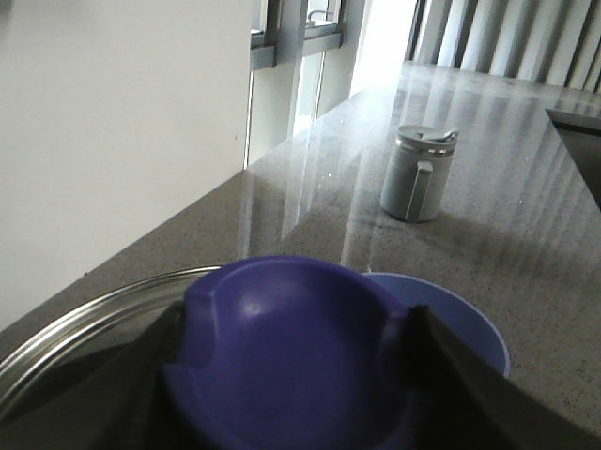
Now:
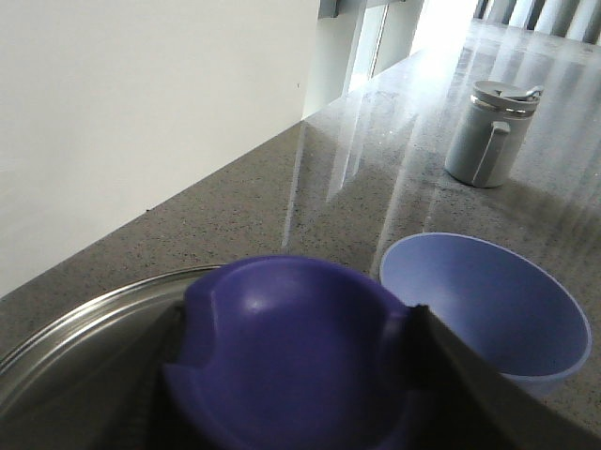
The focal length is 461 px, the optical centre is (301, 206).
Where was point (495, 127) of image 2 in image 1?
[419, 168]
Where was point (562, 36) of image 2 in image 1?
[486, 72]
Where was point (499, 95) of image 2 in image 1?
[420, 138]
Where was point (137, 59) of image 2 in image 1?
[65, 129]
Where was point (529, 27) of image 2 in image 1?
[455, 66]
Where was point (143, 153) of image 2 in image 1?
[76, 218]
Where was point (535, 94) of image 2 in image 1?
[453, 135]
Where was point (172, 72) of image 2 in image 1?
[103, 138]
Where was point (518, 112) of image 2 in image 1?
[439, 152]
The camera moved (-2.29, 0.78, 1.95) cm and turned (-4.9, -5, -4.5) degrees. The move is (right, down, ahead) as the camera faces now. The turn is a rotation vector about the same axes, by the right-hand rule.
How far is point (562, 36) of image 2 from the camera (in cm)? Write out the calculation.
In image 1: (486, 72)
Lens distortion: small
Without the rotation = (486, 72) rotated by (4.9, 5, 4.5) degrees = (553, 39)
Disparity in x = 553 - 562 = -9 px, too small to triangulate
Depth by eye ≈ 204.8 cm
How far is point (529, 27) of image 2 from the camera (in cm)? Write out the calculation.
In image 1: (455, 66)
Lens distortion: small
Without the rotation = (455, 66) rotated by (4.9, 5, 4.5) degrees = (520, 31)
Disparity in x = 520 - 529 = -9 px, too small to triangulate
Depth by eye ≈ 209.6 cm
